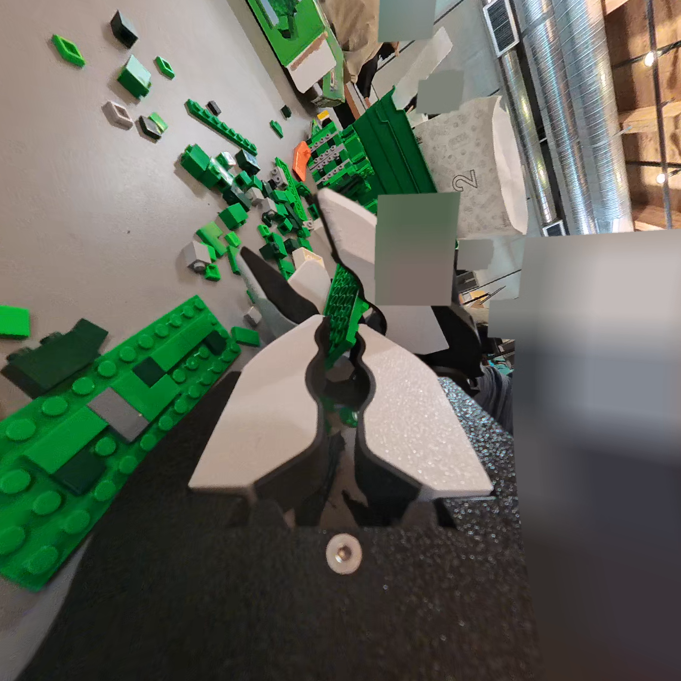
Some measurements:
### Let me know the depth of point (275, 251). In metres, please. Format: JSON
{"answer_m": 0.198}

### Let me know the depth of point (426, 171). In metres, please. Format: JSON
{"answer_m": 0.513}

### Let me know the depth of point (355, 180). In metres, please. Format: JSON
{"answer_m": 0.395}

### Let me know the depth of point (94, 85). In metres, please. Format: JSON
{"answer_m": 0.134}

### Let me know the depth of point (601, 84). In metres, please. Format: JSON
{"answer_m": 3.522}

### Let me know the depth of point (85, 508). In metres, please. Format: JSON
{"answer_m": 0.075}

